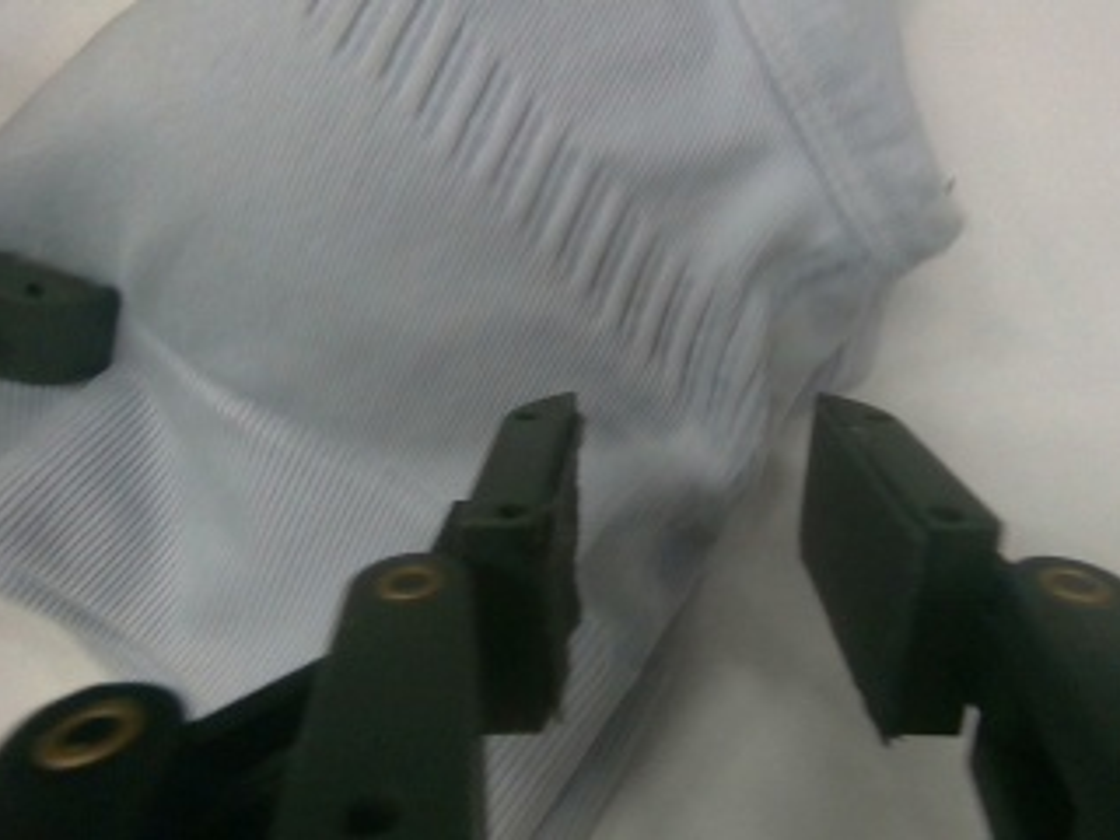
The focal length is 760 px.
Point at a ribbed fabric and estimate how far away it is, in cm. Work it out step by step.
Pixel: (435, 211)
Endpoints: (77, 61), (724, 510)
Span in the image = sqrt((724 - 77)^2 + (510 - 61)^2) = 788 px
Actual span ≈ 13.6 cm
Depth = focal length * actual span / span in the image = 760 * 13.6 / 788 = 13.1 cm
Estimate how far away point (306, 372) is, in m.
0.138
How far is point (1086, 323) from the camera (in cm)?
15.8
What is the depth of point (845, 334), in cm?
14.4
